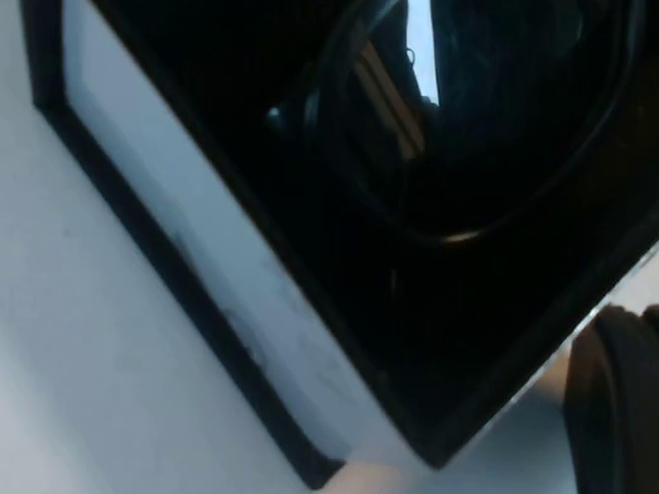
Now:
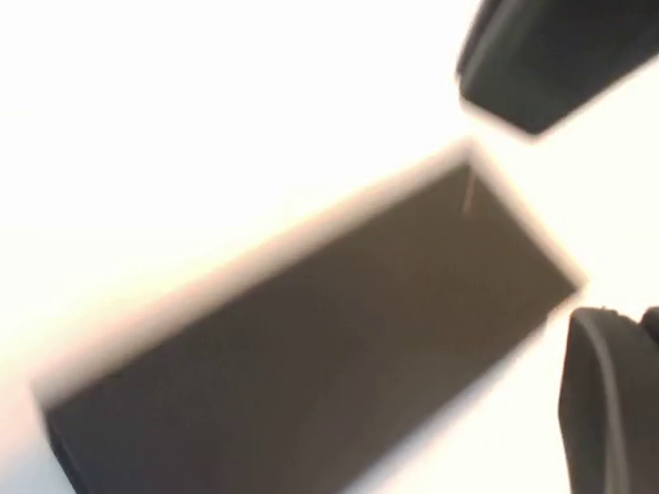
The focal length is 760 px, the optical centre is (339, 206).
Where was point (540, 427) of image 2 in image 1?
out of view
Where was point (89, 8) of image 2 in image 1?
out of view
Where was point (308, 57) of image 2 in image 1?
out of view
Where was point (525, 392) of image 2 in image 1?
out of view
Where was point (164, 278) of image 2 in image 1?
out of view
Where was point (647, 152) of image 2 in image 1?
out of view
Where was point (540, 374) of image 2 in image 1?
out of view
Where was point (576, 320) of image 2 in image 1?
on the gripper
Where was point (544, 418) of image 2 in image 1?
out of view
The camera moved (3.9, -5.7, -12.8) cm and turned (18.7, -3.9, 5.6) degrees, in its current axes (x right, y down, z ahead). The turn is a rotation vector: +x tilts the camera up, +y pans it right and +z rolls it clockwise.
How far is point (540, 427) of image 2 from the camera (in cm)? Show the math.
Match in image 1: out of view, so can't triangulate
Estimated depth ≈ 27.6 cm
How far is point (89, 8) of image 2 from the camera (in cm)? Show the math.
Match in image 1: out of view, so can't triangulate
Estimated depth ≈ 34.2 cm
